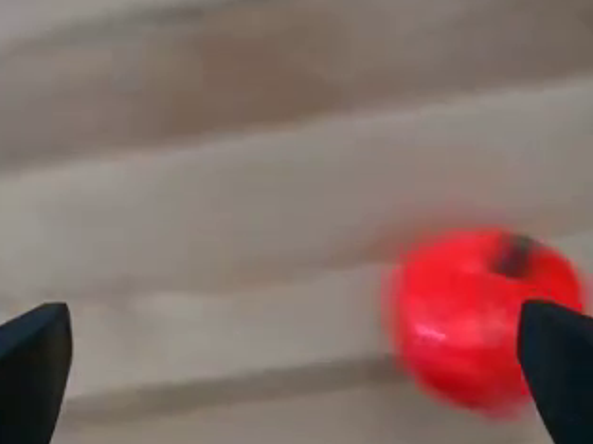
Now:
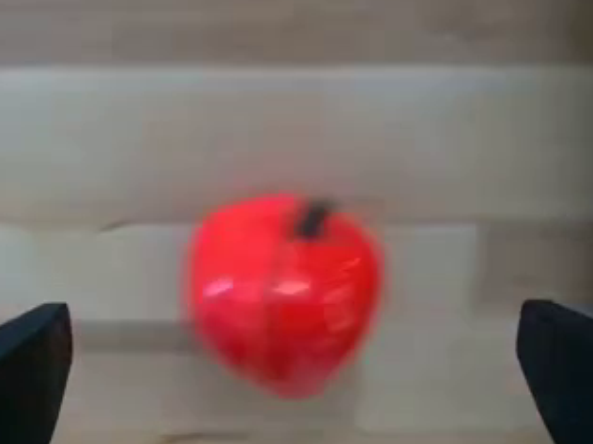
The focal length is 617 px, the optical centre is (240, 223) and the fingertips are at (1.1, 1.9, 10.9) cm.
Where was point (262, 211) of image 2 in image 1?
[459, 254]
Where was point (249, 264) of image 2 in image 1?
[449, 304]
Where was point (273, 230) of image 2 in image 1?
[475, 272]
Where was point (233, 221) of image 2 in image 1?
[429, 264]
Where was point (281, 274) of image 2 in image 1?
[483, 310]
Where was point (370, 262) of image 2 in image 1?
[574, 288]
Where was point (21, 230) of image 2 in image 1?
[204, 295]
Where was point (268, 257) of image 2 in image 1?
[469, 296]
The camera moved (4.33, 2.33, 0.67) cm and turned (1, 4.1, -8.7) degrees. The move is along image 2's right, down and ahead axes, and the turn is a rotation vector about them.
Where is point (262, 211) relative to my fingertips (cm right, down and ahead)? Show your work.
Match in image 1: (459, 254)
Lens distortion: small
Without the rotation = (459, 254) rotated by (-1, -4.1, 8.7) degrees = (403, 293)
Disparity in x = 403 - 262 = 141 px
Pixels from centre = 403 - 240 = 163 px
Depth = (focal length * move right - pixels from centre * move ahead) / disparity = (617 * 4.33 - 163 * 0.67) / 141 = (2671.61 - 109.21) / 141 = 2562.4 / 141 = 18.2 cm
Right of the camera = (x - centre x) * depth / focal length = (262 - 240) * 18.2 / 617 = 0.6 cm
Down from the camera = (y - centre y) * depth / focal length = (211 - 223) * 18.2 / 617 = -0.4 cm
From the fingertips = (right, down, depth) - fingertips = (0.6, -0.4, 18.2) - (1.1, 1.9, 10.9) = (-0.5, -2.3, 7.3) cm
Between the fingers? no
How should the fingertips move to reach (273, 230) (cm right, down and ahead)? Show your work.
Match in image 1: (475, 272)
Lens distortion: small
Without the rotation = (475, 272) rotated by (-1, -4.1, 8.7) degrees = (416, 312)
Disparity in x = 416 - 273 = 143 px
Pixels from centre = 416 - 240 = 176 px
Depth = (focal length * move right - pixels from centre * move ahead) / disparity = (617 * 4.33 - 176 * 0.67) / 143 = (2671.61 - 117.92) / 143 = 2553.69 / 143 = 17.9 cm
Right of the camera = (x - centre x) * depth / focal length = (273 - 240) * 17.9 / 617 = 1.0 cm
Down from the camera = (y - centre y) * depth / focal length = (230 - 223) * 17.9 / 617 = 0.2 cm
From the fingertips = (right, down, depth) - fingertips = (1.0, 0.2, 17.9) - (1.1, 1.9, 10.9) = (-0.1, -1.7, 7.0) cm
Between the fingers? no
